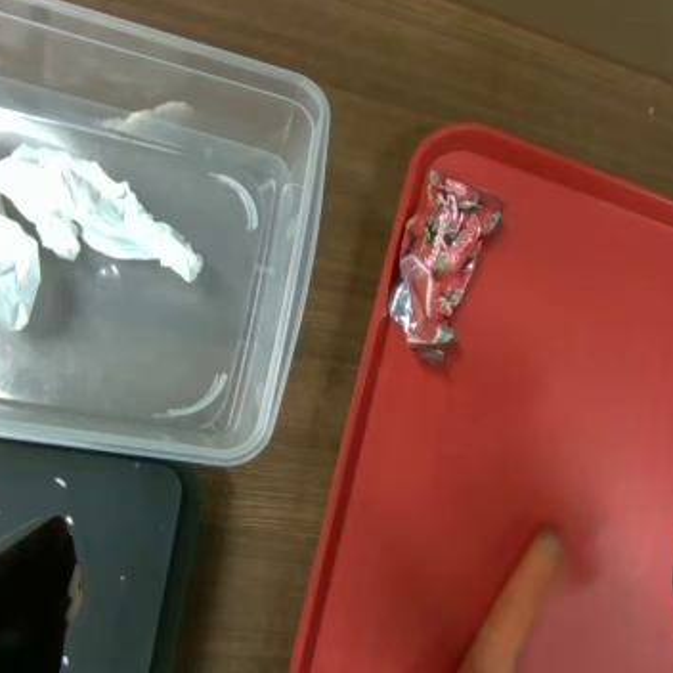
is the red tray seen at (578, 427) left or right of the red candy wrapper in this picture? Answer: right
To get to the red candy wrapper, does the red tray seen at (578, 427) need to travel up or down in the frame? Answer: up
